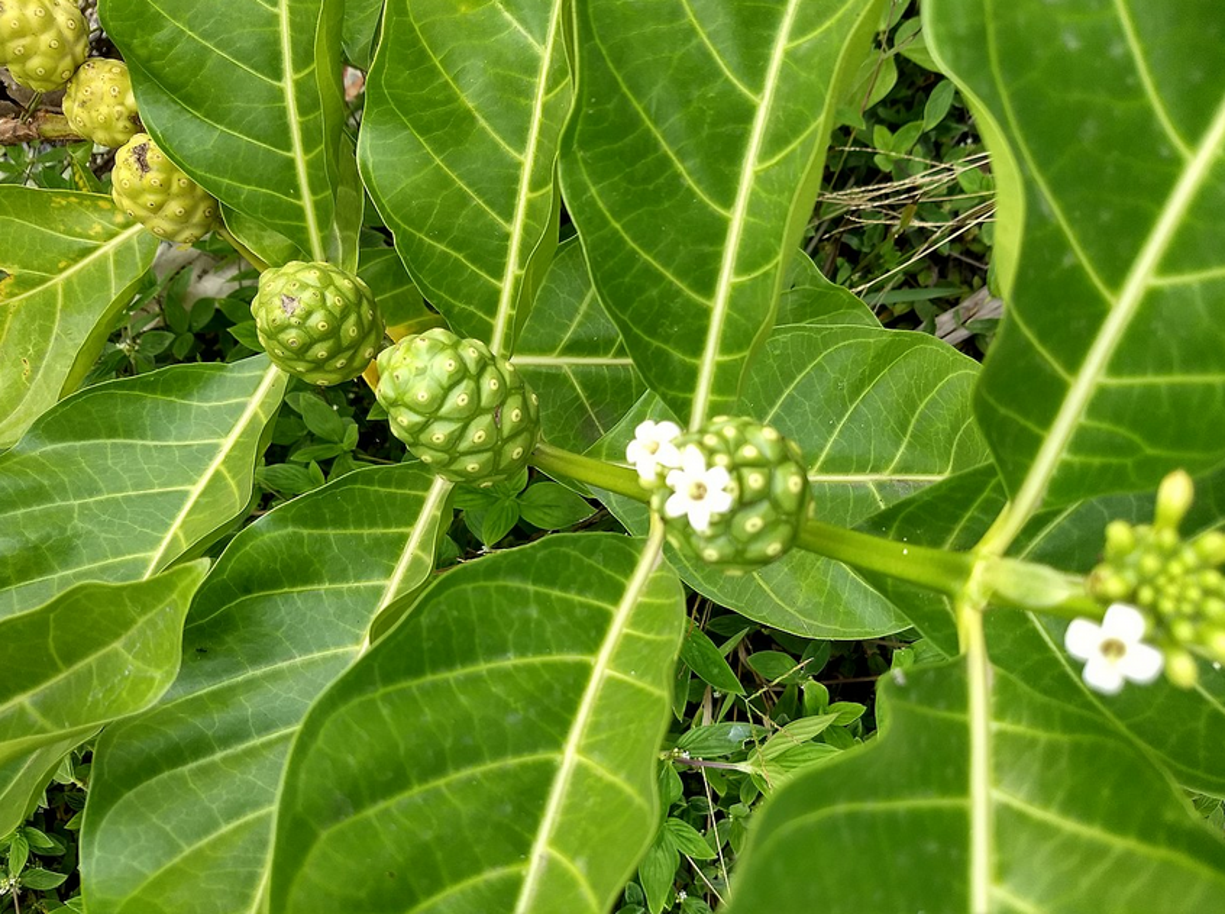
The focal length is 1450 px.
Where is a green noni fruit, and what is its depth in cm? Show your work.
Location: (459, 407)
Edge pixels: (387, 349), (526, 461)
Span in pixels = √((526 − 387)² + (461 − 349)²) = 179 px
True span ≈ 3.8 cm
Depth = focal length × true span ÷ span in pixels = 1450 × 3.8 ÷ 179 = 30.8 cm
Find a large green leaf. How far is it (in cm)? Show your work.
Location: (852, 457)
Edge pixels: (750, 616), (912, 335)
Span in pixels = √((912 − 750)² + (616 − 335)²) = 324 px
True span ≈ 8.3 cm
Depth = focal length × true span ÷ span in pixels = 1450 × 8.3 ÷ 324 = 37.1 cm
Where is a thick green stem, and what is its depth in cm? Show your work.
Location: (888, 556)
Edge pixels: (800, 533), (967, 577)
Span in pixels = √((967 − 800)² + (577 − 533)²) = 173 px
True span ≈ 3.4 cm
Depth = focal length × true span ÷ span in pixels = 1450 × 3.4 ÷ 173 = 28.5 cm
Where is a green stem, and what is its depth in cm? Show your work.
Location: (879, 552)
Edge pixels: (532, 457), (1101, 613)
Span in pixels = √((1101 − 532)² + (613 − 457)²) = 590 px
True span ≈ 11.4 cm
Depth = focal length × true span ÷ span in pixels = 1450 × 11.4 ÷ 590 = 28.0 cm
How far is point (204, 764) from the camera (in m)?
0.33
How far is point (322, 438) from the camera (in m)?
0.52
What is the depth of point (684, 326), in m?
0.32
